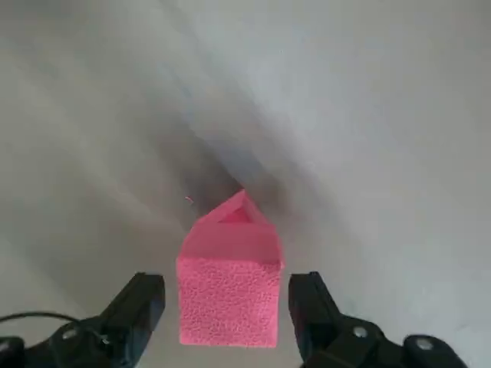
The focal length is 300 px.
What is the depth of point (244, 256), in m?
0.174
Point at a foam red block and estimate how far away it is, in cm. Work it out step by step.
Pixel: (231, 256)
Edge pixels: (177, 266), (280, 270)
Span in pixels = √((280 − 177)² + (270 − 266)²) = 103 px
Real span ≈ 5.9 cm
Depth = focal length × real span ÷ span in pixels = 300 × 5.9 ÷ 103 = 17.2 cm
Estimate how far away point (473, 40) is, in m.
0.248
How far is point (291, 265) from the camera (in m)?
0.300
